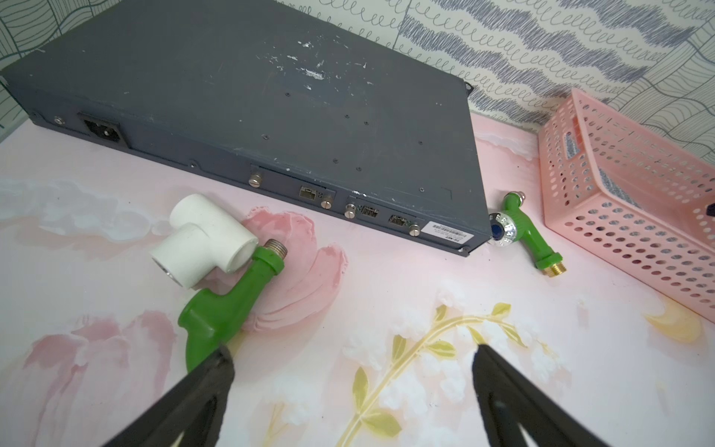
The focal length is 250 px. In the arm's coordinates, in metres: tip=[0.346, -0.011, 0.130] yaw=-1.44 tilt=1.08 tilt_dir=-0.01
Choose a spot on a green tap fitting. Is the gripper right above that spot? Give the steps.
Green tap fitting: at (212, 317)
Going straight down, the gripper lands at: (312, 378)
Offset right in the image ≈ -0.075 m
Offset up in the image ≈ 0.032 m
Image right, in the arm's axes = (cos(yaw), sin(yaw)) = (cos(-1.44), sin(-1.44)) = (0.130, -0.991)
Image up, in the arm's axes = (-sin(yaw), cos(yaw)) = (0.991, 0.130)
Move = offset right · image right + offset up · image up = -0.075 · (0.130, -0.991) + 0.032 · (0.991, 0.130) = (0.022, 0.078) m
New position = tip + move = (0.346, -0.011) + (0.022, 0.078) = (0.368, 0.067) m
Length of the move = √(0.022² + 0.078²) = 0.081 m
Lined up (within 0.02 m)? 0.081 ≥ 0.02, so no
